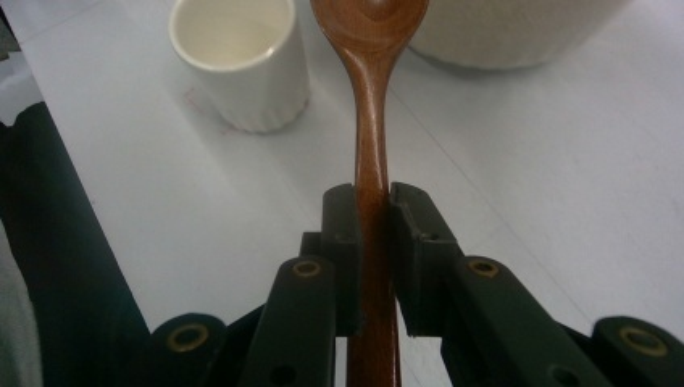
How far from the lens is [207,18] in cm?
19.0

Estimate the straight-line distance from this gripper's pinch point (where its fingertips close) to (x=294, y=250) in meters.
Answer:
0.10

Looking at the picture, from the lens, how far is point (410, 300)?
74mm

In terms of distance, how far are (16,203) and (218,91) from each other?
23.5 cm

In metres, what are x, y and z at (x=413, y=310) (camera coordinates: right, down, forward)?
(0.015, 0.025, 0.073)

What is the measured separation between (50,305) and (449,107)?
0.33 m

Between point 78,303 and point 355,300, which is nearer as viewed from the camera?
point 355,300

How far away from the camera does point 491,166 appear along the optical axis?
0.21 m

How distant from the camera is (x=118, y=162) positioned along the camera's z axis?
22.7cm

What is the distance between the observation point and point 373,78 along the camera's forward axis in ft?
0.32

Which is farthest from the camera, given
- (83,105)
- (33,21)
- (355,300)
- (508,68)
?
(33,21)

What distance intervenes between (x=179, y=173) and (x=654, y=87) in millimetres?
308

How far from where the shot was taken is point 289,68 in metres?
0.18

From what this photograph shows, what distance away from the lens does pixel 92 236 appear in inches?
11.24

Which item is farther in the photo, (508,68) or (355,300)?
(508,68)

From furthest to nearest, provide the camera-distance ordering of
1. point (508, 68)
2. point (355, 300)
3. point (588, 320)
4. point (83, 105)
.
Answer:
point (83, 105) > point (508, 68) > point (588, 320) > point (355, 300)

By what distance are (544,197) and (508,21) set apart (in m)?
0.10

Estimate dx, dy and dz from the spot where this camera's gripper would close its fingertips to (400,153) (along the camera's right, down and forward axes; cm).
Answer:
(2.8, -3.1, 10.6)

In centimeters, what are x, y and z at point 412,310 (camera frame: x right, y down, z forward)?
(1.5, 2.5, 7.4)

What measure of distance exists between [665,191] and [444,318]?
21.4 cm

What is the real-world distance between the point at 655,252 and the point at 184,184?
0.909ft

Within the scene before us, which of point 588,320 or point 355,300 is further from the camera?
point 588,320

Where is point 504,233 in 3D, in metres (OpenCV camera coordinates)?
(0.093, 0.023, 0.201)

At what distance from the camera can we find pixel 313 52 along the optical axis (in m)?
0.24

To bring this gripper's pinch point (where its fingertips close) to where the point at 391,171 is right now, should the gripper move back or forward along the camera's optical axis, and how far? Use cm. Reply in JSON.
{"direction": "forward", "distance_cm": 10.3}

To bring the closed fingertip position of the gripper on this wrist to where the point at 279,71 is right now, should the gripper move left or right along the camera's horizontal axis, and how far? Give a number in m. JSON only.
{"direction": "left", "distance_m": 0.040}

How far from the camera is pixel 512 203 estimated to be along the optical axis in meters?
0.21
